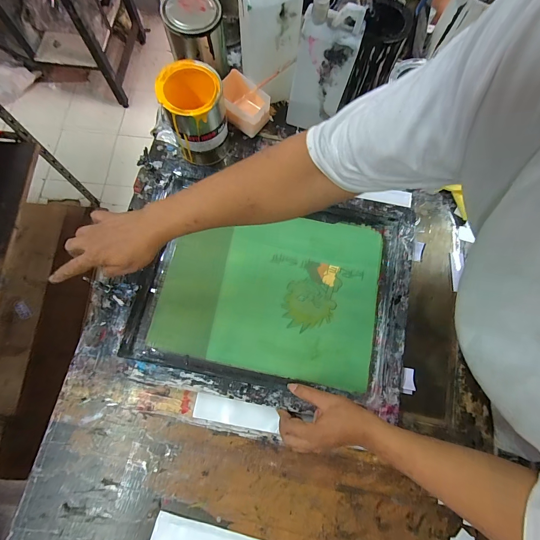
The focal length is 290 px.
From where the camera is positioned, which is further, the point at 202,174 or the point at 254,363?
the point at 202,174

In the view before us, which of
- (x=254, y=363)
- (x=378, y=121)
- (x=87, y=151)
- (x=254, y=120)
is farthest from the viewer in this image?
(x=87, y=151)

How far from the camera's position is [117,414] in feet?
1.60

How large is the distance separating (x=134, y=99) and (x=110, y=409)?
1.80 metres

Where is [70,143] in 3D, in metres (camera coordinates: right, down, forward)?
(-1.063, -0.673, 1.577)

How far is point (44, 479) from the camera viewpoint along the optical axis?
0.47 m

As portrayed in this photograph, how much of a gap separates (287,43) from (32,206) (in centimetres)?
153.0

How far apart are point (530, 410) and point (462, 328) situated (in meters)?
0.14

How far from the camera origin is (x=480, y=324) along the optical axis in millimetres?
347

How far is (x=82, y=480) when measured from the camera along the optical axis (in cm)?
46.4

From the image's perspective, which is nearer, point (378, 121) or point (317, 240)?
point (378, 121)

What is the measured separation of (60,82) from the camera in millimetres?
1736

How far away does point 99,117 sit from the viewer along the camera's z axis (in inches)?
64.15

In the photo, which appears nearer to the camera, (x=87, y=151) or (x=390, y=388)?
(x=390, y=388)

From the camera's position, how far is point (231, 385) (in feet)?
1.56

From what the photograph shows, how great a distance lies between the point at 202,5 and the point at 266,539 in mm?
921

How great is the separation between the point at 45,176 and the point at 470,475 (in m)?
1.99

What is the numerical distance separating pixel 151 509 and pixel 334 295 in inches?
18.33

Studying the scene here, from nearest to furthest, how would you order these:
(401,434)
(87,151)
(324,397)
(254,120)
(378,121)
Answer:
(378,121), (401,434), (324,397), (254,120), (87,151)

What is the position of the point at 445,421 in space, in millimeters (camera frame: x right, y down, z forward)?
(315, 273, 506)

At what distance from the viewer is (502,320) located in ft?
0.99

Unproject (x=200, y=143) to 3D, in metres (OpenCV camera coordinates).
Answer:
(-0.131, -0.237, 0.551)

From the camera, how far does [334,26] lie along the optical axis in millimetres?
442
